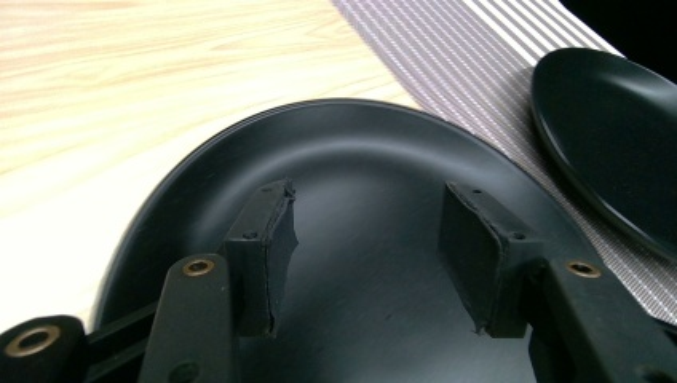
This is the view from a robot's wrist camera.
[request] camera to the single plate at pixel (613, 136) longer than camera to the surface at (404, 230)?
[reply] Yes.
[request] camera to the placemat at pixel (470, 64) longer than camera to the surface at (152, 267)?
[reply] Yes.
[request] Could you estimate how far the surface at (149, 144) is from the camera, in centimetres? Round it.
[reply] 19 cm.
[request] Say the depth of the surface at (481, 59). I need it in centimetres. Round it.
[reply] 31 cm.
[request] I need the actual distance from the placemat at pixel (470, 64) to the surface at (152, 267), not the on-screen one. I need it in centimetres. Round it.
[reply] 29 cm.
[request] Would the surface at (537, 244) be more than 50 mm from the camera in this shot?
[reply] Yes.
